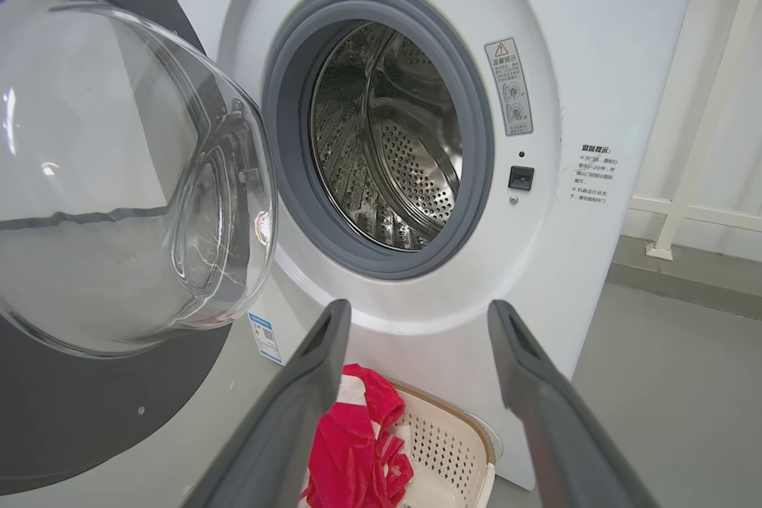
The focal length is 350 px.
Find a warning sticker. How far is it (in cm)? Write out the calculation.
Position in the image: (509, 89)
Endpoints: (498, 41), (522, 134)
Size in pixels = sqrt((522 - 498)**2 + (134 - 41)**2) = 96 px
Real size ~ 8.4 cm
Depth = focal length * real size / size in pixels = 350 * 8.4 / 96 = 30.6 cm
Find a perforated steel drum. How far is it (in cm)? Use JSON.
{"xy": [386, 141], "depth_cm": 82.1}
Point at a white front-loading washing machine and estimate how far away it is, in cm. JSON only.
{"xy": [591, 85], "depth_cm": 27.1}
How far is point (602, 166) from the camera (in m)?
0.291
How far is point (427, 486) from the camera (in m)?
0.551
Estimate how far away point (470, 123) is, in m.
0.345
